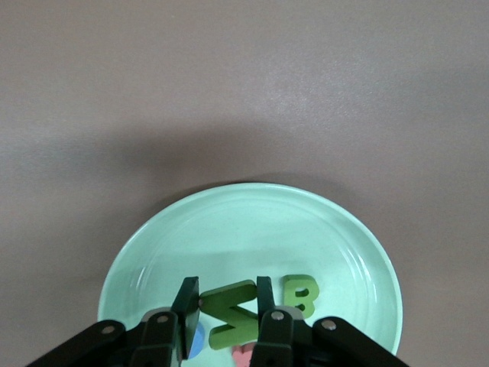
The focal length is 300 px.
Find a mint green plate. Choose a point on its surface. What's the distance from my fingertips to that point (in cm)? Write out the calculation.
Where the fingertips would meet: pixel (226, 292), depth ~ 16.4 cm
Mint green plate: pixel (226, 235), depth ~ 20.0 cm
Ahead = object depth - fingertip depth = 20.0 - 16.4 = 3.6 cm
Right of the fingertips ~ -0.3 cm
Down from the fingertips ~ -2.6 cm
Straight-line distance = sqrt(ahead**2 + right**2 + down**2) = sqrt(3.6**2 + (-0.3)**2 + (-2.6)**2) = 4.5 cm
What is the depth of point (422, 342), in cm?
22.4
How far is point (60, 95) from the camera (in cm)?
18.4
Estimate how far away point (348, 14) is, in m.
0.179
